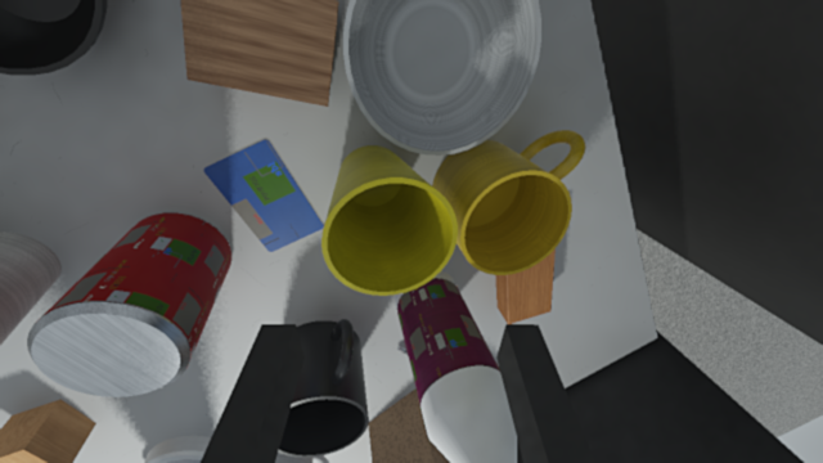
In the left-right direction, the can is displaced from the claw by 140 mm left.
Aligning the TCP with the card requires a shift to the left.
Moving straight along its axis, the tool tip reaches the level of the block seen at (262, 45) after 131 mm.
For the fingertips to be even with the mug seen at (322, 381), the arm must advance 79 mm.
